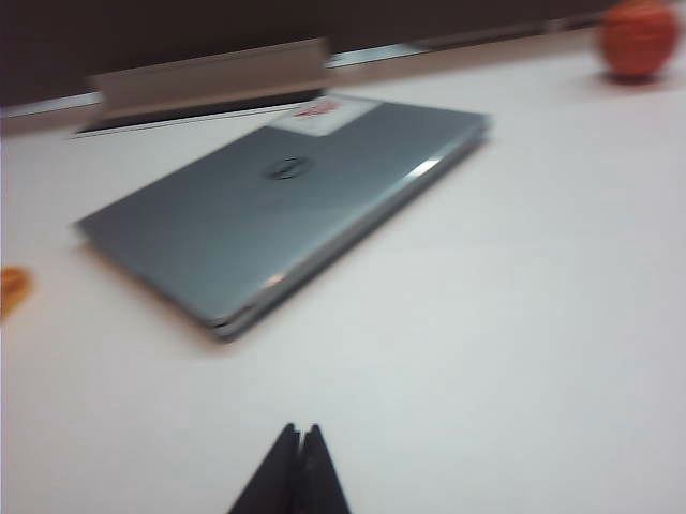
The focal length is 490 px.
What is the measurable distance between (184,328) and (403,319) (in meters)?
0.14

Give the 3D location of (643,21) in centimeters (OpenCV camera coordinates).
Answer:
(28.7, -22.8, 47.5)

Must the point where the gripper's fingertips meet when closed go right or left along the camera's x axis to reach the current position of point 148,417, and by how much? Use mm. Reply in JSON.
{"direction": "left", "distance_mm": 100}

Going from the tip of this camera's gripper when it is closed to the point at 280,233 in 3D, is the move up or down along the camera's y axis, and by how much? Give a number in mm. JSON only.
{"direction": "up", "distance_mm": 53}

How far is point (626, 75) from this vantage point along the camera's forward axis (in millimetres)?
519

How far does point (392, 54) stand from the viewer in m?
0.75

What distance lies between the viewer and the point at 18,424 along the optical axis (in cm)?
27.8

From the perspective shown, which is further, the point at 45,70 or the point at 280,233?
the point at 45,70

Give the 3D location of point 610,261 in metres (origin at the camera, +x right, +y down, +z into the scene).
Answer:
(0.160, 0.004, 0.300)

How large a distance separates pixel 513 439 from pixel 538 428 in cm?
1.3

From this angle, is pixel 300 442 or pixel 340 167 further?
pixel 340 167

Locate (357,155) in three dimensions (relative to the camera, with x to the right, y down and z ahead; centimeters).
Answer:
(0.8, -9.0, 43.8)

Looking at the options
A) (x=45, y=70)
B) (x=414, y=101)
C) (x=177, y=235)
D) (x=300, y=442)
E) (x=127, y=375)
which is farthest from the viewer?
(x=45, y=70)

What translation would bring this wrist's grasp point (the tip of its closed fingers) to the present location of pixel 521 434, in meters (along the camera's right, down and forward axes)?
(0.086, 0.043, 0.125)

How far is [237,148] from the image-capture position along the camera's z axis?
1.654 ft

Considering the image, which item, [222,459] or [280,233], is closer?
[222,459]

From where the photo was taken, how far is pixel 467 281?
0.31 meters

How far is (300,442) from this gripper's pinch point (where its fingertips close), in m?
0.15

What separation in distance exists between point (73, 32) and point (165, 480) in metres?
0.73

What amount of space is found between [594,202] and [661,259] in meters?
0.07

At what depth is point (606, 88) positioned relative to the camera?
20.21 inches

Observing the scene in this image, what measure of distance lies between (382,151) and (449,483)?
0.30 m

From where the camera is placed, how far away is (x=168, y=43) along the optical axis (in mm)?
731

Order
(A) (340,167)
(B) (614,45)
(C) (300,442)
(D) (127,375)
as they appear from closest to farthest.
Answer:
(C) (300,442), (D) (127,375), (A) (340,167), (B) (614,45)

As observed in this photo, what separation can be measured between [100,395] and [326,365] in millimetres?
134

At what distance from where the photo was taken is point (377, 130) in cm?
47.8

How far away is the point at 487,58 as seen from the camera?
0.66 meters
